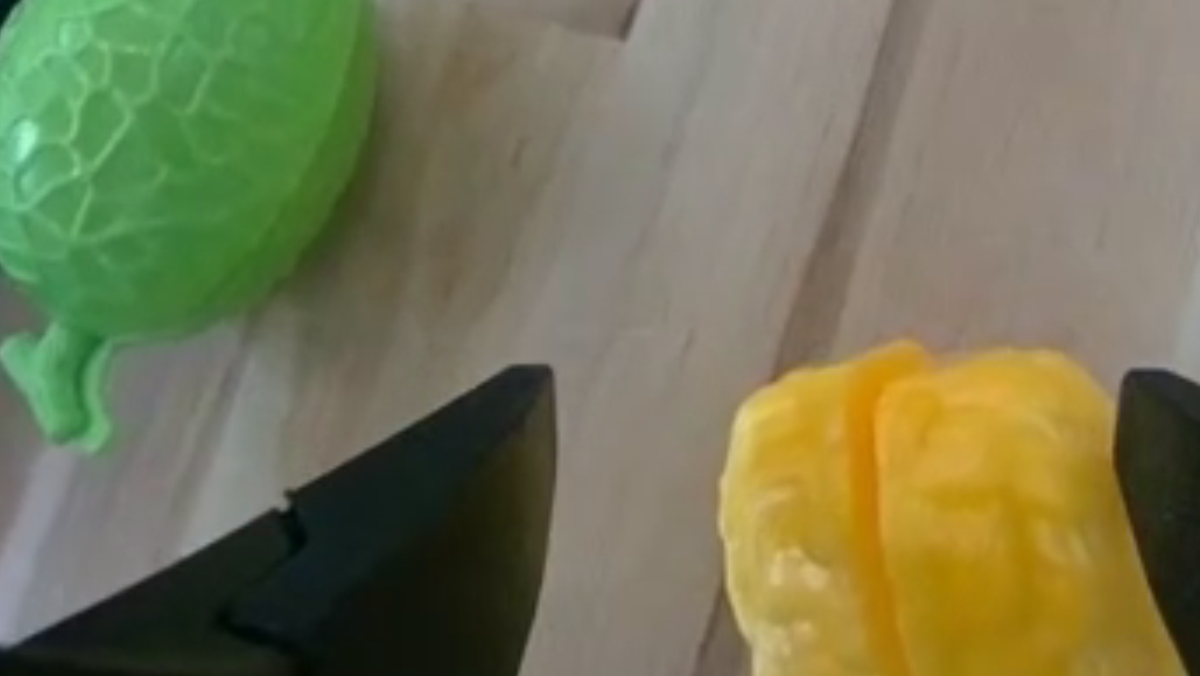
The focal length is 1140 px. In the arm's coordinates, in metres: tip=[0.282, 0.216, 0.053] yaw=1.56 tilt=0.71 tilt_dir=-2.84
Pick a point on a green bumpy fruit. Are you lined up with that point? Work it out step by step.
Green bumpy fruit: at (180, 71)
Where the gripper would land, going straight down: (856, 426)
Gap right in the picture ~ -0.080 m
Gap up in the picture ~ 0.044 m
Picture right, in the arm's axes = (cos(yaw), sin(yaw)) = (cos(1.56), sin(1.56)) = (0.011, 1.000)
Picture up, in the arm's axes = (-sin(yaw), cos(yaw)) = (-1.000, 0.011)
Move = gap right * picture right + gap up * picture up = -0.080 * (0.011, 1.000) + 0.044 * (-1.000, 0.011) = (-0.045, -0.080) m
New position = tip + move = (0.282, 0.216) + (-0.045, -0.080) = (0.237, 0.136) m
Distance to move = sqrt((-0.045)**2 + (-0.080)**2) = 0.092 m
Lined up (within 0.02 m)? 0.092 >= 0.02, so no
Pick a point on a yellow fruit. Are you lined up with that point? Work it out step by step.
Yellow fruit: at (963, 660)
Where the gripper would land, going straight down: (856, 426)
Gap right in the picture ~ 0.010 m
Gap up in the picture ~ -0.023 m
Picture right, in the arm's axes = (cos(yaw), sin(yaw)) = (cos(1.56), sin(1.56)) = (0.011, 1.000)
Picture up, in the arm's axes = (-sin(yaw), cos(yaw)) = (-1.000, 0.011)
Move = gap right * picture right + gap up * picture up = 0.010 * (0.011, 1.000) + (-0.023) * (-1.000, 0.011) = (0.023, 0.010) m
New position = tip + move = (0.282, 0.216) + (0.023, 0.010) = (0.305, 0.226) m
Distance to move = sqrt(0.023**2 + 0.010**2) = 0.025 m
Lined up (within 0.02 m)? 0.025 >= 0.02, so no
